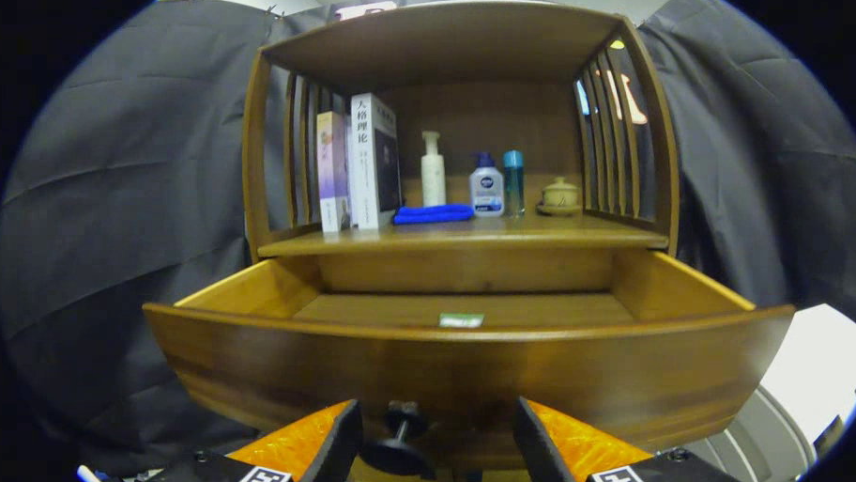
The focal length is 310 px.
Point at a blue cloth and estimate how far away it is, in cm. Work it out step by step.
Pixel: (434, 213)
Edges: (394, 216), (473, 211)
Span in pixels = sqrt((473 - 394)^2 + (216 - 211)^2) = 79 px
True span: about 13.5 cm
Distance from the camera = focal length * true span / span in pixels = 310 * 13.5 / 79 = 53.0 cm
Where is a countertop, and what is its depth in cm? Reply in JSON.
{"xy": [475, 233], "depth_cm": 35.6}
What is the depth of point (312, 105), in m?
0.464
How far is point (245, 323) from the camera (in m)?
0.149
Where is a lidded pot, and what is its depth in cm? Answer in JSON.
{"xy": [559, 195], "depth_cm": 52.0}
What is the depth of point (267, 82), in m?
0.309
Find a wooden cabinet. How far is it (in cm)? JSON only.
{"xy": [456, 122], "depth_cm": 58.9}
